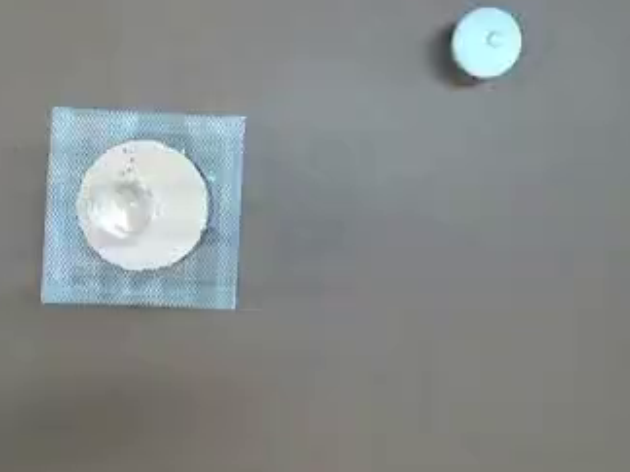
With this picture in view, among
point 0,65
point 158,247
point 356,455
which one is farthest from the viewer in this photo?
point 356,455

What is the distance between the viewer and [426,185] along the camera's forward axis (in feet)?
2.025

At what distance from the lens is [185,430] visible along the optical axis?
1.980 ft

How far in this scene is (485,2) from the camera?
0.616m

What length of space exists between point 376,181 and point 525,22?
0.557 feet

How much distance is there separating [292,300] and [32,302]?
211mm

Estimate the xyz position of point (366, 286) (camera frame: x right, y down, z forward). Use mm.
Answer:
(39, 41, 615)

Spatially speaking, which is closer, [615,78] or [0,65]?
[0,65]

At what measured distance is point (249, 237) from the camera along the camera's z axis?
0.603 metres

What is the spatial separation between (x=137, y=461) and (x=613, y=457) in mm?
387

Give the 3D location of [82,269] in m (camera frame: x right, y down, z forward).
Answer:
(-0.150, 0.021, 0.471)

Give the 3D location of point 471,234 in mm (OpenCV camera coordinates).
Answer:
(121, -1, 623)

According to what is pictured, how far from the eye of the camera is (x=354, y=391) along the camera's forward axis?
618mm

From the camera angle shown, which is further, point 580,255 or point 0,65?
point 580,255

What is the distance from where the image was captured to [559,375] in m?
0.637

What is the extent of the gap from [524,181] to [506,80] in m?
0.081

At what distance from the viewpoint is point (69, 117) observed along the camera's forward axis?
46.8 cm

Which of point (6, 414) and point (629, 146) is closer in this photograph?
point (6, 414)

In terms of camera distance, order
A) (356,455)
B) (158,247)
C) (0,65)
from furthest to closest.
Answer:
(356,455), (0,65), (158,247)

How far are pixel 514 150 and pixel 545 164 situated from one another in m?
0.027

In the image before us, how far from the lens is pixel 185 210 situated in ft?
1.552

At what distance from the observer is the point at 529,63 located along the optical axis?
24.50 inches

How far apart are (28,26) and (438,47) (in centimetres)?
32.5
